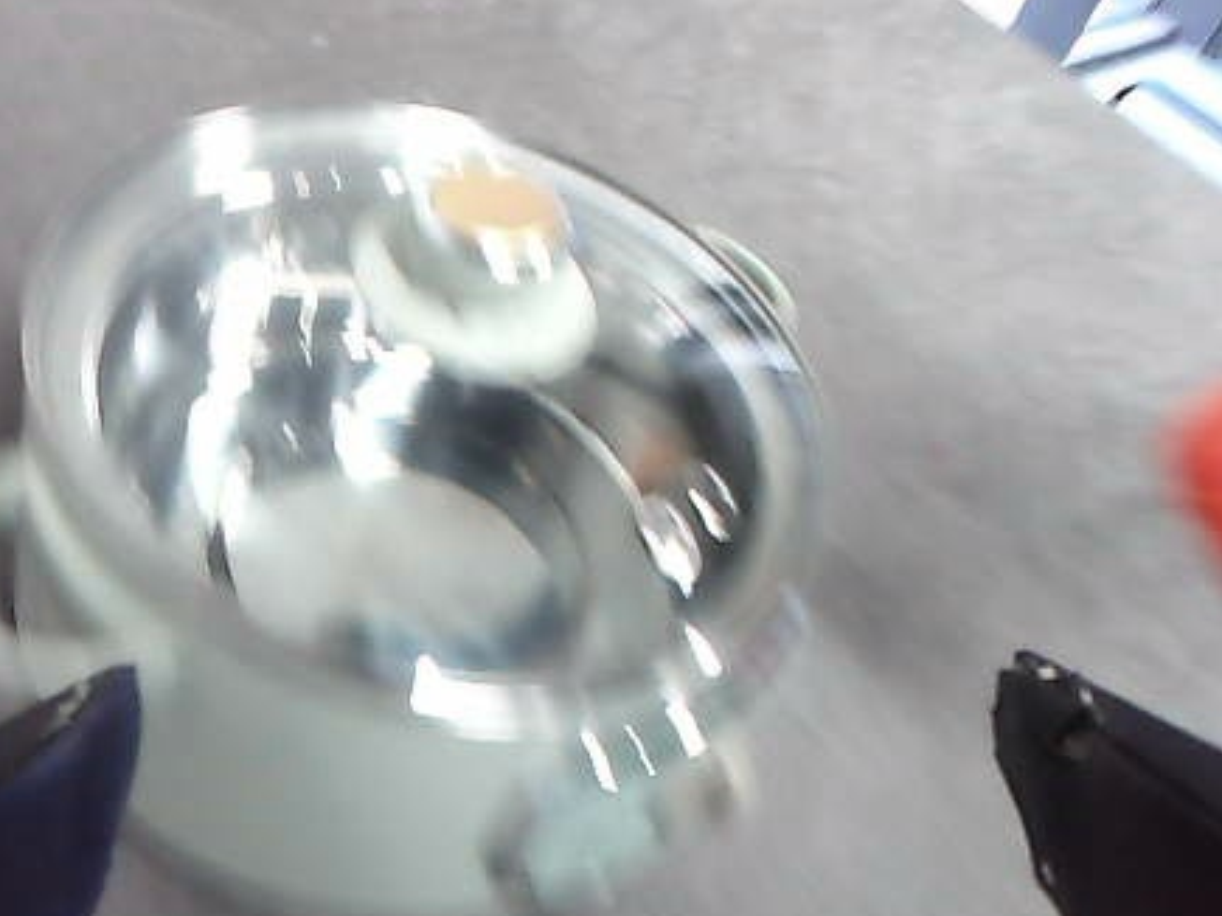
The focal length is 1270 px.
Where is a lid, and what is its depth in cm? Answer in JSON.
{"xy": [588, 484], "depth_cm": 47.4}
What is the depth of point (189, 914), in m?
0.39
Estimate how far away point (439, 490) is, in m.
0.51
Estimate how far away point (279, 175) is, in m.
0.43
